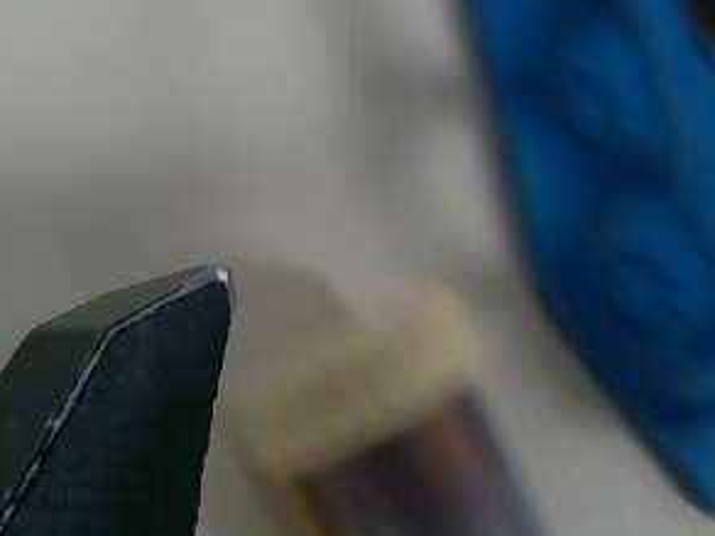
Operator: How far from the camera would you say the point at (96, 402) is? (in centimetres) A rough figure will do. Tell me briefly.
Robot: Its depth is about 7 centimeters.
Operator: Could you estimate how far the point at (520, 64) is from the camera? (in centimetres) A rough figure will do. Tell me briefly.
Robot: I'd estimate 18 centimeters.
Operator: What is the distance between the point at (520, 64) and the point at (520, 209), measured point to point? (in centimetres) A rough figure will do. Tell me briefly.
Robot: That's roughly 3 centimeters.
